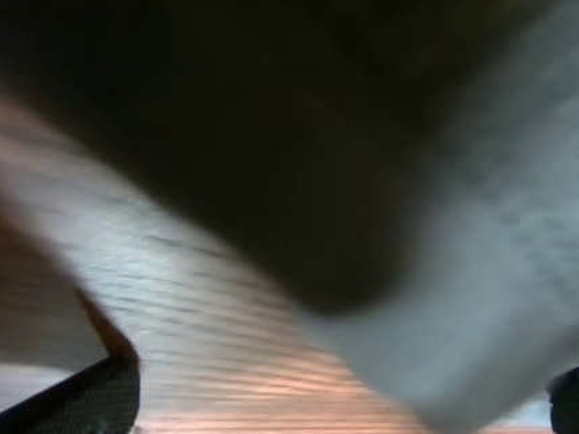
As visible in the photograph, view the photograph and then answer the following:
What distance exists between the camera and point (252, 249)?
0.089 m

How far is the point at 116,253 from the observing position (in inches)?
3.31

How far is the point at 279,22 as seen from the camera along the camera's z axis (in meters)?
0.067

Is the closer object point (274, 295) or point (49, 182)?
point (49, 182)

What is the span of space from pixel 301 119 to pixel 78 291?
0.172 ft

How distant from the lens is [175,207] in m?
0.081

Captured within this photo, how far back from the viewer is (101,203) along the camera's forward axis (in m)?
0.079

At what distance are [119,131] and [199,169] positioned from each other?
1.3 cm

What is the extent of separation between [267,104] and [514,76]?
0.046 meters

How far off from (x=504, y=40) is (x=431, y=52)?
1.4 cm

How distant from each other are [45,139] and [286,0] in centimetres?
4.1

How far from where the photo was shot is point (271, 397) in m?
0.119

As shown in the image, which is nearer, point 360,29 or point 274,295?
point 360,29

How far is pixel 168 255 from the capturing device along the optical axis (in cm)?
8.7

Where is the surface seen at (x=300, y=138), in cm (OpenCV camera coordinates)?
(0.2, -1.4, 7.8)

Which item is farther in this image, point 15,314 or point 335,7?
point 15,314

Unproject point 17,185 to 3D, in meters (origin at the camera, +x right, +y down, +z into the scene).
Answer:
(-0.041, -0.005, 0.074)

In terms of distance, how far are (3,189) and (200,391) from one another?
6.4 centimetres

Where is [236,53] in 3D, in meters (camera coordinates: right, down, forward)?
(-0.008, -0.024, 0.068)

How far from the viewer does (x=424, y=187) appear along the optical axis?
0.290ft

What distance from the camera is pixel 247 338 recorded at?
10.4cm
